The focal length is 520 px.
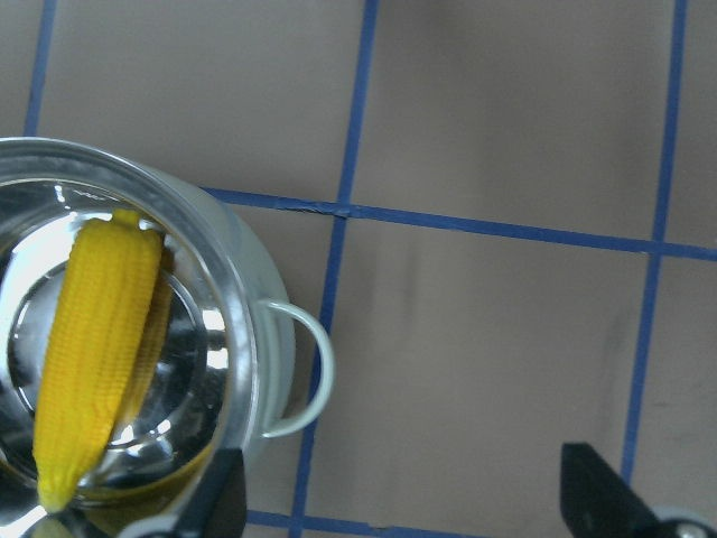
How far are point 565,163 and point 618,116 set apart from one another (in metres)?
0.055

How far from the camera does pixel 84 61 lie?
15.42 inches

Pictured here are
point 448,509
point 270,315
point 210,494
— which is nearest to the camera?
point 210,494

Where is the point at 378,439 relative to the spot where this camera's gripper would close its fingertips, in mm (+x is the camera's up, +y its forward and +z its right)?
(-70, 230, 1)

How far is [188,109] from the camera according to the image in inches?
15.43

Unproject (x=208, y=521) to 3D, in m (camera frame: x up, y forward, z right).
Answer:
(-0.055, 0.113, -0.033)

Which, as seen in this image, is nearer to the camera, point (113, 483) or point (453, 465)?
point (113, 483)

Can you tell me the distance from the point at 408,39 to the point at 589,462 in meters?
0.345

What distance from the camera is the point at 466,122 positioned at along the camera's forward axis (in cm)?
39.4

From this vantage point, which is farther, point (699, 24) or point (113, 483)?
point (699, 24)

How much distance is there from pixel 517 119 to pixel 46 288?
1.158ft

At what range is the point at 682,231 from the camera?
395 mm

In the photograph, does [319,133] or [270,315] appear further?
[319,133]

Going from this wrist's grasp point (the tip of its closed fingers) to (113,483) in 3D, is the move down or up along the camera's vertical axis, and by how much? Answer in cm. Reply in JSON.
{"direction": "down", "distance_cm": 7.4}

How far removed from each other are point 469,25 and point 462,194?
0.129 meters

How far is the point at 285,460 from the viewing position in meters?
0.388

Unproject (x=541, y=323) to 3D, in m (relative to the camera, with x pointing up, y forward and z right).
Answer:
(-0.041, 0.393, 0.136)

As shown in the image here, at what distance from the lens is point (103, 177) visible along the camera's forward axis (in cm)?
26.8

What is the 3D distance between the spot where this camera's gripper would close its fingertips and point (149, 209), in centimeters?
18.4

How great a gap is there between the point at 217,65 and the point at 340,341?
227 millimetres

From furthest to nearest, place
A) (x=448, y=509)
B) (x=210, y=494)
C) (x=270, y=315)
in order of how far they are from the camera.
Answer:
(x=448, y=509) > (x=270, y=315) > (x=210, y=494)

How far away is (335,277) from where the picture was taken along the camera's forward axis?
0.392 metres

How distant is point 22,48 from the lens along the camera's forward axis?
391 mm

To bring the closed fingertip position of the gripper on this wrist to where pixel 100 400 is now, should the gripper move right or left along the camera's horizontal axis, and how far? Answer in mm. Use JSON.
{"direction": "left", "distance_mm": 158}

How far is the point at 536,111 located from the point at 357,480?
308 millimetres

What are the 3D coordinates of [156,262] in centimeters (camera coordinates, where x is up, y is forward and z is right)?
(0.4, 30.8, -12.1)

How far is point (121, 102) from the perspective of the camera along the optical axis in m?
0.391
